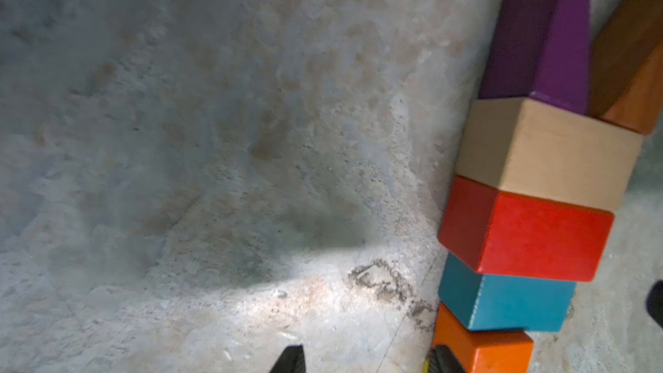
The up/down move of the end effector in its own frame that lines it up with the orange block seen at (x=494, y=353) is 0.021m down.
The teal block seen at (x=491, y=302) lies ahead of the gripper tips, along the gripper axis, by 0.024m.
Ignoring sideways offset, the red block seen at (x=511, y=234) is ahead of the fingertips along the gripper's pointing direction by 0.027m.
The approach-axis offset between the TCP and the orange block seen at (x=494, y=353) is 0.017m.
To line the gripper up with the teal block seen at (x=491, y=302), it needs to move 0.051m right.
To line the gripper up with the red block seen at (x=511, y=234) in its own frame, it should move 0.053m right and 0.027m up.
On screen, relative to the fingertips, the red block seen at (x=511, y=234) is higher.
